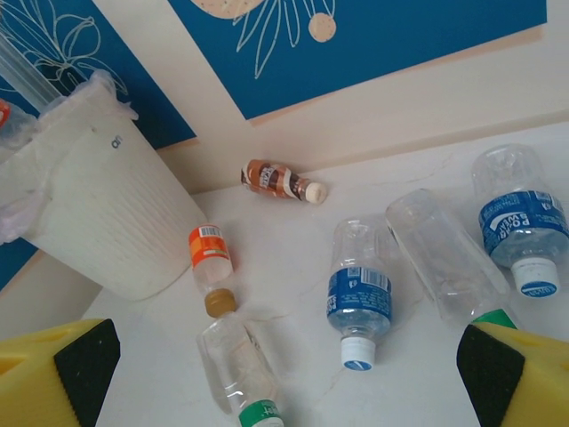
Taking the gripper as zero, is the blue-labelled bottle @ (358, 289)'s sideways error toward the camera's right or left?
[A] left
[B] right
B
Suppose someone mistakenly exchanged the positions of the orange-labelled bottle @ (210, 253) and the blue-labelled bottle @ (358, 289). Would the blue-labelled bottle @ (358, 289) end up on the left or right of the orange-labelled bottle @ (210, 253) from this camera's view?
[A] left
[B] right
A
Sorting items by how far they are from the camera, farthest first, does the orange-labelled bottle @ (210, 253) come after the blue-labelled bottle @ (358, 289)?
[A] yes
[B] no
B
